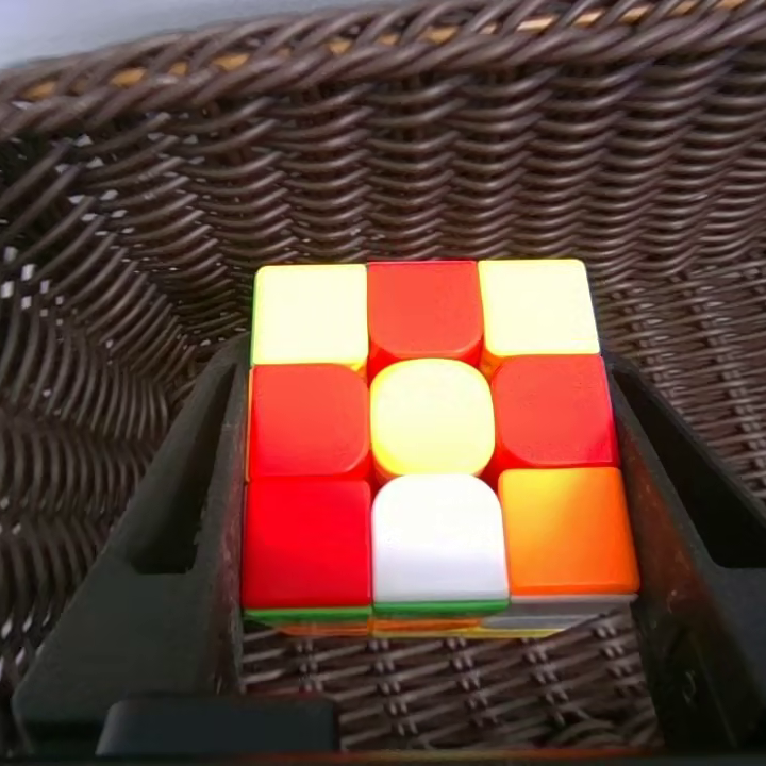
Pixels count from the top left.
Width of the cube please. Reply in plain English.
A grasp on the cube requires a jaw opening of about 2.0 cm.

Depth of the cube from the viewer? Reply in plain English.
The range from the camera to the cube is 11.2 cm.

